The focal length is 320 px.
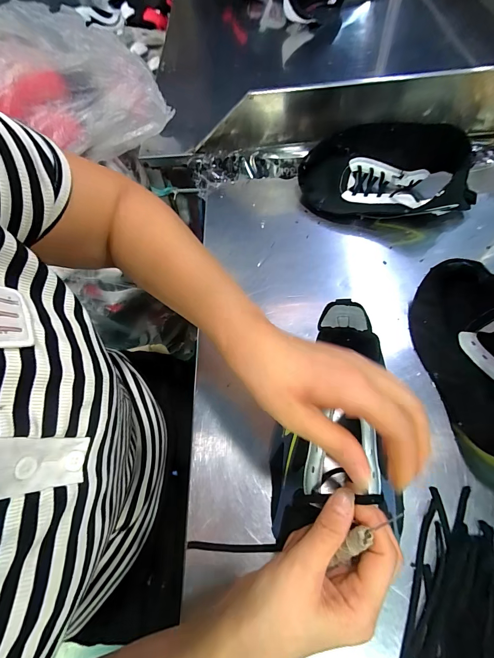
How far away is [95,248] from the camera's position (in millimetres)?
285

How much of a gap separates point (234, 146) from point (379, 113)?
267 millimetres

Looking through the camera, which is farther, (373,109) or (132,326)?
(132,326)

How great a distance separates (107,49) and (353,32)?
26.58 inches

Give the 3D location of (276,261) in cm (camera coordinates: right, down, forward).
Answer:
(4.3, -9.7, 45.9)

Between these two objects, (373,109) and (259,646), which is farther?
(373,109)

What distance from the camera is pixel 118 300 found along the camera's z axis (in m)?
0.697

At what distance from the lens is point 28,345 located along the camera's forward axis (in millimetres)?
188

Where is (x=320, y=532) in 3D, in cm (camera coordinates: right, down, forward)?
(4.8, 13.2, 20.5)

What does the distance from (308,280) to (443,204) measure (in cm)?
21.3

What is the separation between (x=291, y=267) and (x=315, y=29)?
2.591ft

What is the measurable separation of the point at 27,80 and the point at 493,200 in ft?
2.401

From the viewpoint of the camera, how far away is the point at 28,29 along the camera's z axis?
656 mm

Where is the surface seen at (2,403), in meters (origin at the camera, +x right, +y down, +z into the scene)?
(-0.134, 0.041, 0.173)

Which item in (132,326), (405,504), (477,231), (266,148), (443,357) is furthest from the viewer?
(132,326)

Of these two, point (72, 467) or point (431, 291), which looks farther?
point (431, 291)

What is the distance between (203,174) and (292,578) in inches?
23.95

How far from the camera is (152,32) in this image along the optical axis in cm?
122.6

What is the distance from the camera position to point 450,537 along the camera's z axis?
0.291m

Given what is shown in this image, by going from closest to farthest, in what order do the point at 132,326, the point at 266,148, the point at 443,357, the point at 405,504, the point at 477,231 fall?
the point at 405,504 < the point at 443,357 < the point at 477,231 < the point at 266,148 < the point at 132,326

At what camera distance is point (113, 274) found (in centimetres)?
64.7

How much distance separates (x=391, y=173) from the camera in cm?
50.8

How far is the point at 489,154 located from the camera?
21.54 inches
